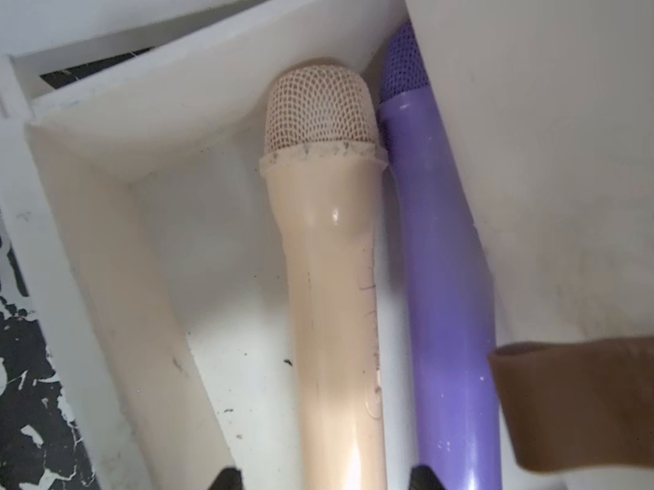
Operator: Q: lateral offset of the open white plastic drawer @ (55, 255) from the end effector's fingertips. (Unit: cm)
Robot: left 7.7
Operator: Report the distance the purple plastic microphone @ (445, 281) lies ahead of the fingertips along the gripper's heading. (Unit: cm) Digits only.
Robot: 6.8
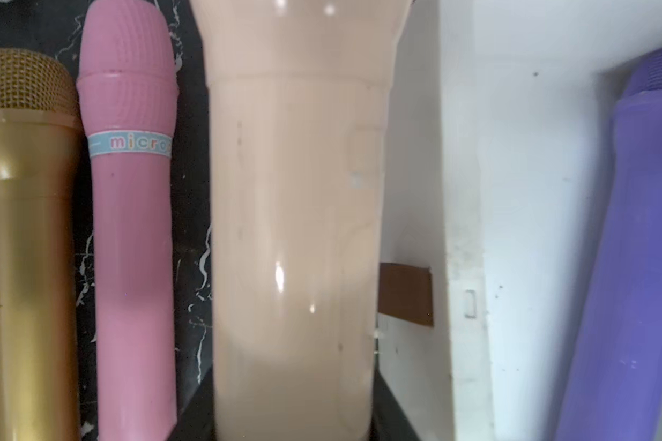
Operator: Q: lateral offset of the pink microphone @ (130, 224) from the end effector's fingertips. (Unit: cm)
Robot: left 7.3
Operator: Report the distance the purple microphone @ (647, 264) lies ahead of the fingertips along the gripper's heading. (Unit: cm) Digits only.
Robot: 6.7
